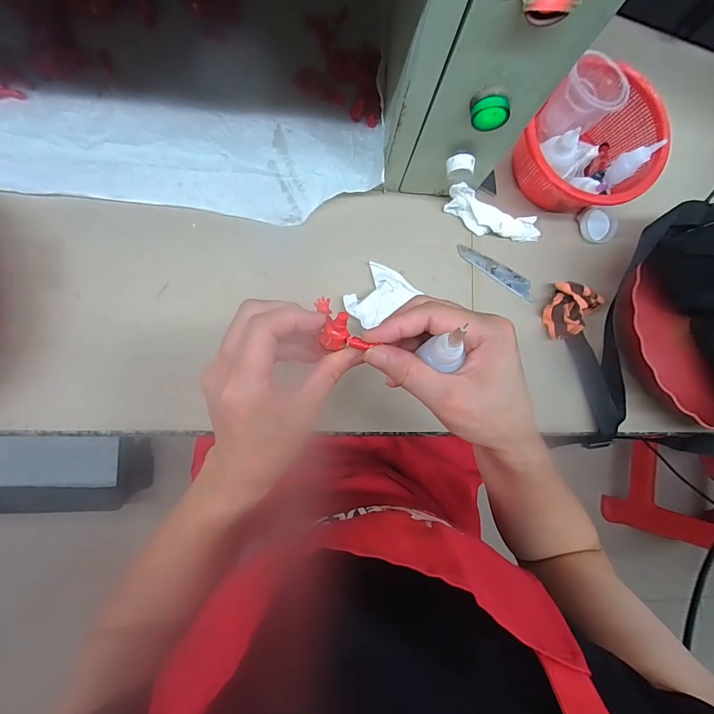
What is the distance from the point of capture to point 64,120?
1.208 ft

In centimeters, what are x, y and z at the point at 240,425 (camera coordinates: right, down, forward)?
(-6.5, 3.8, 20.7)

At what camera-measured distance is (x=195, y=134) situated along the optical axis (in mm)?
376

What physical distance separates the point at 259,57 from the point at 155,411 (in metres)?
0.39

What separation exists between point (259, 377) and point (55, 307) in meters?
0.30

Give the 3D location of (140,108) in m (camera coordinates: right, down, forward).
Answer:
(-0.219, -0.251, 0.374)

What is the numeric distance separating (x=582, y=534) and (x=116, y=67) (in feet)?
2.04

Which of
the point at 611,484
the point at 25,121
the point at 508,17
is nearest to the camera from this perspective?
the point at 508,17

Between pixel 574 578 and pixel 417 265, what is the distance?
1.064 ft

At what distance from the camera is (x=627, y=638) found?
258 mm

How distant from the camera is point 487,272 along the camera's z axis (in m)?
0.42

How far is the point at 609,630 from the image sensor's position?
26.7cm

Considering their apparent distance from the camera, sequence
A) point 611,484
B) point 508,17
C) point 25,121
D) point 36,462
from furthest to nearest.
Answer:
point 611,484 > point 36,462 > point 25,121 > point 508,17

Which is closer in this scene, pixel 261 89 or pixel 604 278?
pixel 261 89

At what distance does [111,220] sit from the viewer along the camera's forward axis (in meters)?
0.38

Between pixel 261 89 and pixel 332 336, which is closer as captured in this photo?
pixel 332 336

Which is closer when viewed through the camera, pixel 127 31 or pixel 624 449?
pixel 127 31

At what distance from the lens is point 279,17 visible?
39.0 cm

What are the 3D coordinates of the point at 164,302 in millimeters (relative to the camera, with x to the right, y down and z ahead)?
(-201, -57, 385)

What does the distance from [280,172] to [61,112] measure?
0.723 ft

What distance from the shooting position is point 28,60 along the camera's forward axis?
14.21 inches

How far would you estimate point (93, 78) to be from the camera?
1.208ft
